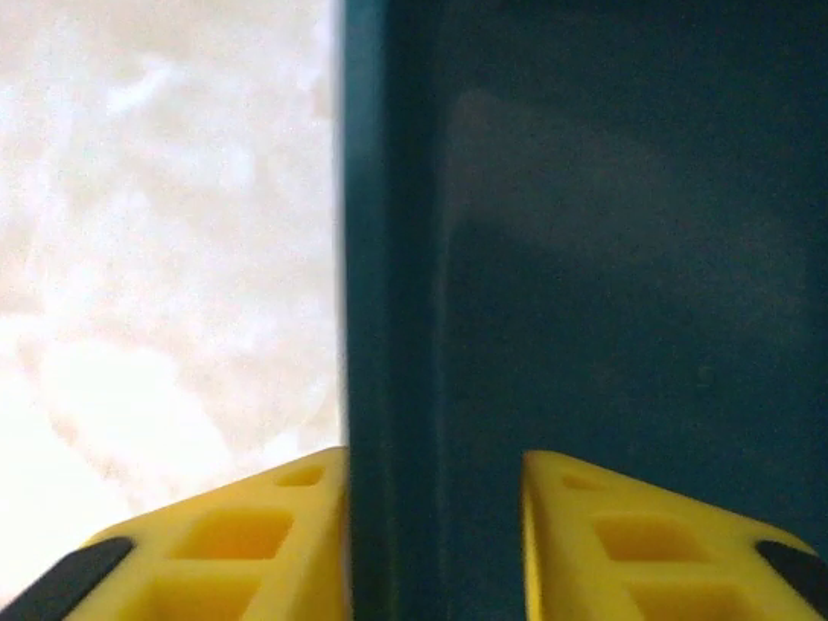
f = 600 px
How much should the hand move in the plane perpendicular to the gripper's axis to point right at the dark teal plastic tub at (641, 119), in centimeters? 5 right, 4 up
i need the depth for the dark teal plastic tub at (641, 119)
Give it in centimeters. 14
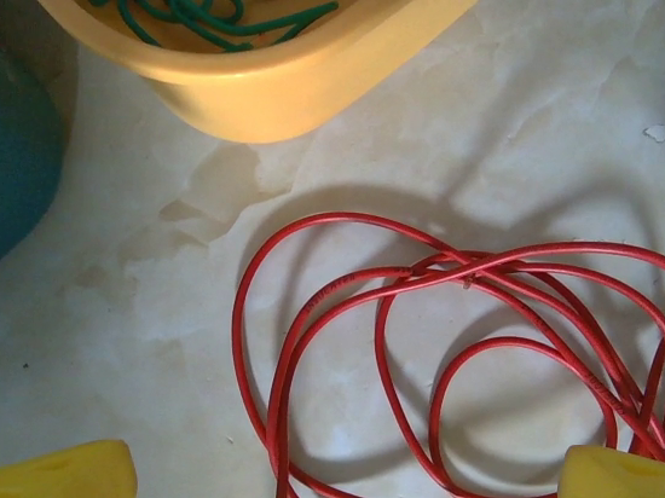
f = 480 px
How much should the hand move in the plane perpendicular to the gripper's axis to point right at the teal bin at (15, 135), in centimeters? 9 left, 5 up
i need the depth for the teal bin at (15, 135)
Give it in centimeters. 13
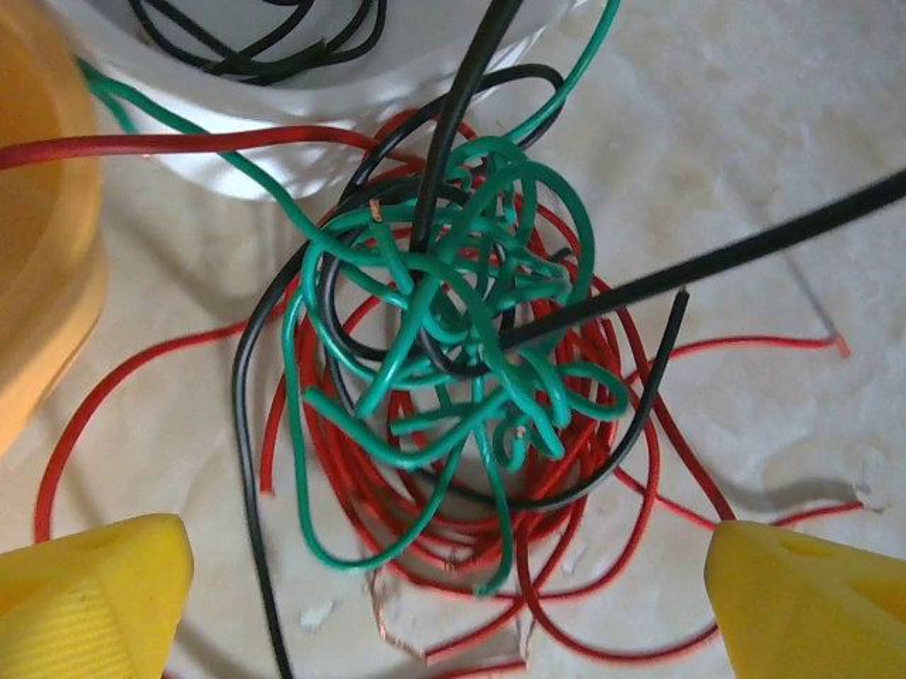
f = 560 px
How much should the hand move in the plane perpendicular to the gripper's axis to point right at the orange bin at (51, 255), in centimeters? 7 left, 4 up
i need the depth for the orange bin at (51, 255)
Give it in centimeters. 9
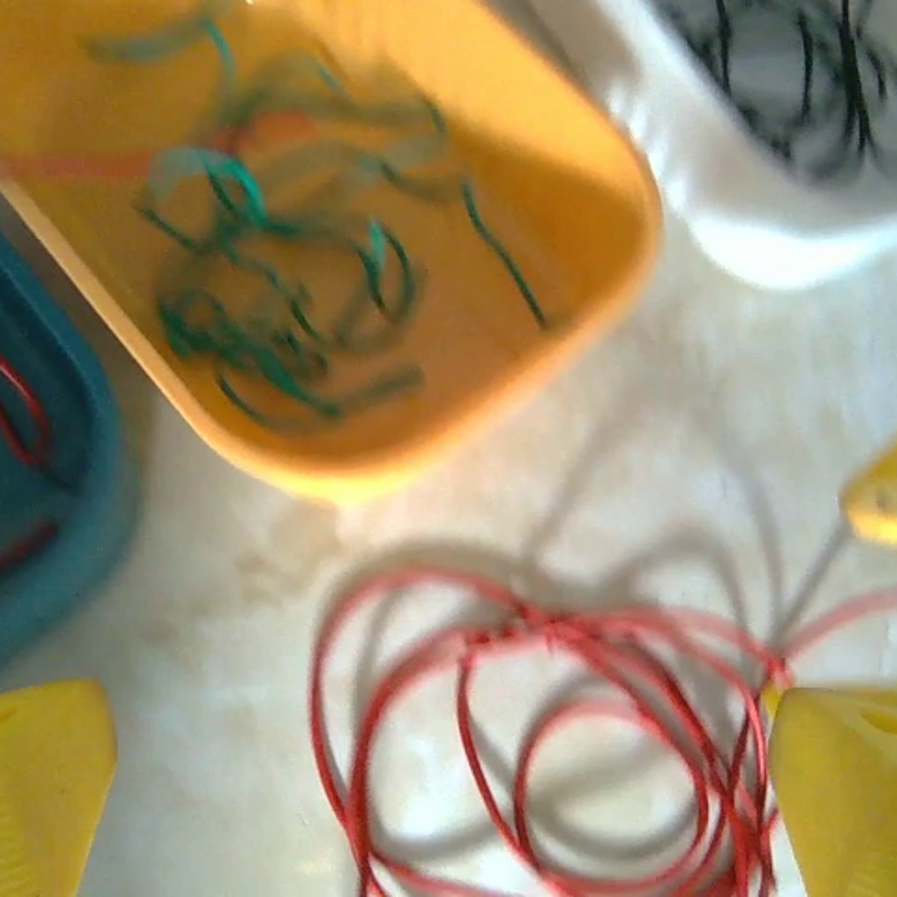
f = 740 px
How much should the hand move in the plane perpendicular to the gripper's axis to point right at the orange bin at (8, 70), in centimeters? 16 left, 8 up
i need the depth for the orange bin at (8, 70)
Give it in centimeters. 27
